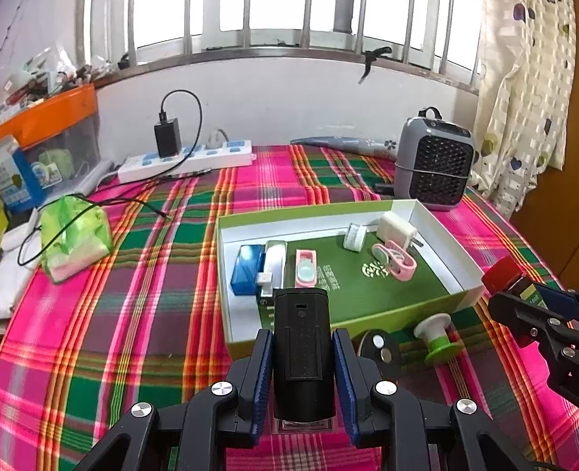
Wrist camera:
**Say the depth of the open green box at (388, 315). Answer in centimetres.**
It's roughly 17.6 centimetres from the lens.

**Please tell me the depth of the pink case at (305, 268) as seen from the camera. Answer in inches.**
Looks like 9.0 inches.

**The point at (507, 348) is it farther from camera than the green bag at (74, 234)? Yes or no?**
No

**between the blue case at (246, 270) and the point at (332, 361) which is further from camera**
The blue case at (246, 270) is more distant.

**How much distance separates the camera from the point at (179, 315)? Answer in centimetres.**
About 21.2 centimetres from the camera.

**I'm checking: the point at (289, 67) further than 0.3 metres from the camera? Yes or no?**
Yes

